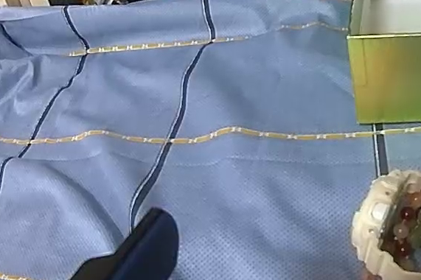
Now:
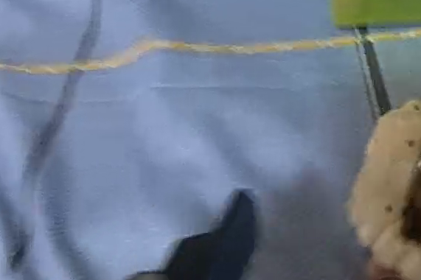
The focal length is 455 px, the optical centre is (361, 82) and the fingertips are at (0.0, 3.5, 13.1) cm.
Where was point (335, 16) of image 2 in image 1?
[358, 116]
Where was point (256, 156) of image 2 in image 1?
[297, 205]
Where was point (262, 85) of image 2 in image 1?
[304, 160]
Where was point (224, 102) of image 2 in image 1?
[277, 170]
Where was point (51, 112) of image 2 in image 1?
[150, 170]
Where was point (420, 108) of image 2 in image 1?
[400, 175]
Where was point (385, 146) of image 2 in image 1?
[372, 196]
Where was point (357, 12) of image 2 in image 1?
[374, 114]
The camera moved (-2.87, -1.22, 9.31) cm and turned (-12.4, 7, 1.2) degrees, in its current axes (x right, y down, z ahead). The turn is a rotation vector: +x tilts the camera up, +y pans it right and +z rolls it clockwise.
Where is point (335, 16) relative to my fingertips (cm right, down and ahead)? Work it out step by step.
Match in image 1: (358, 116)
Lens distortion: small
Without the rotation = (358, 116) rotated by (12.4, -7, -1.2) degrees = (301, 17)
Parallax in x = 301 − 335 = -34 px
Pixels from centre = 301 − 361 = -60 px
Depth = (focal length × move right − pixels from centre × move ahead) ÷ parallax = (455 × (-2.87) − (-60) × 9.31) ÷ (-34) = (-1305.85 − (-558.6)) ÷ (-34) = -747.25 ÷ (-34) = 22.0 cm
Right of the camera = (x − centre x) × depth ÷ focal length = (335 − 361) × 22.0 ÷ 455 = -1.3 cm
Down from the camera = (y − centre y) × depth ÷ focal length = (16 − 82) × 22.0 ÷ 455 = -3.2 cm
From the fingertips = (right, down, depth) − fingertips = (-1.3, -3.2, 22.0) − (0.0, 3.5, 13.1) = (-1.3, -6.7, 8.9) cm
Would closing now pinch that exact spot? no
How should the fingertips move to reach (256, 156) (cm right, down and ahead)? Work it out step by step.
Match in image 1: (297, 205)
Lens distortion: too large to triangulate
Estimated depth ≈ 17.8 cm
Right of the camera ≈ -4.3 cm
Down from the camera ≈ 3.0 cm
From the fingertips = (right, down, depth) − fingertips = (-4.3, 3.0, 17.8) − (0.0, 3.5, 13.1) = (-4.3, -0.5, 4.7) cm
Would closing now pinch that exact spot? no
